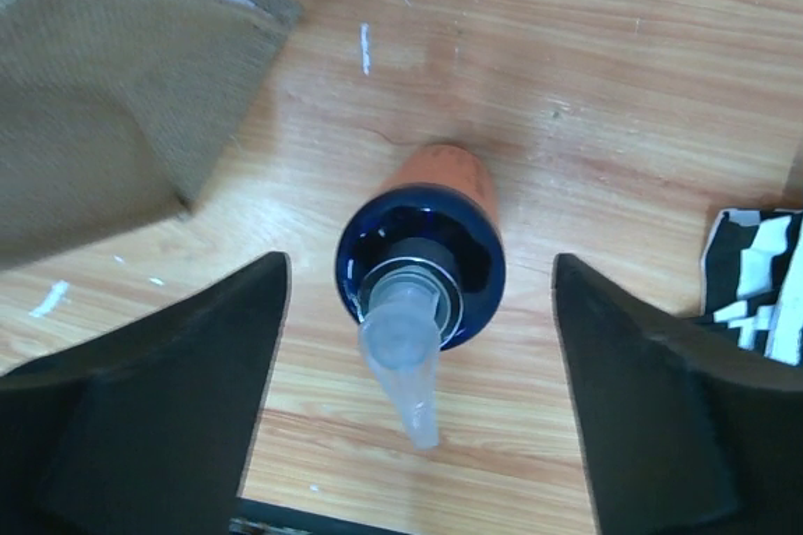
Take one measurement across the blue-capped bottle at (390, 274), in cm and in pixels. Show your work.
Physical span: about 5.2 cm
Opposite edges: (337, 251), (489, 319)
Apparent span = sqrt((489 - 337)^2 + (319 - 251)^2) = 167 px
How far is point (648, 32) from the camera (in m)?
0.279
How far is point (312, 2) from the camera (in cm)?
28.6
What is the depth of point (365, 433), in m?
0.336
